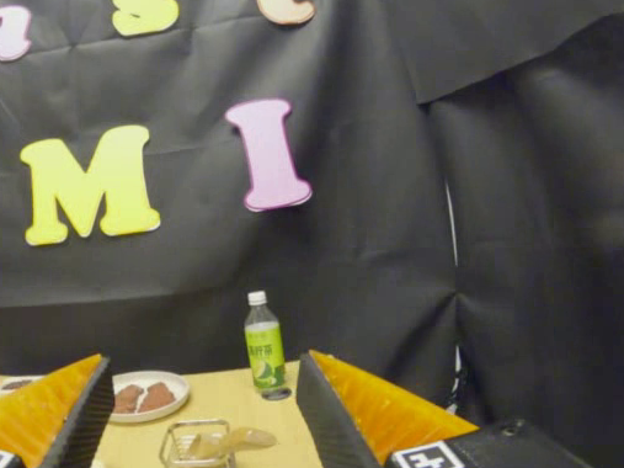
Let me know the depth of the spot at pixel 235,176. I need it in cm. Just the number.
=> 92.4
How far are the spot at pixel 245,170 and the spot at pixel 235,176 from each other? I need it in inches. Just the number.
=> 1.2
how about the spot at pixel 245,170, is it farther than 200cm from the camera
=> no
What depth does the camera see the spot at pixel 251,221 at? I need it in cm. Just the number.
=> 92.6
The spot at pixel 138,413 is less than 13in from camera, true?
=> no
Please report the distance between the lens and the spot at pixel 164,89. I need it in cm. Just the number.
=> 93.0
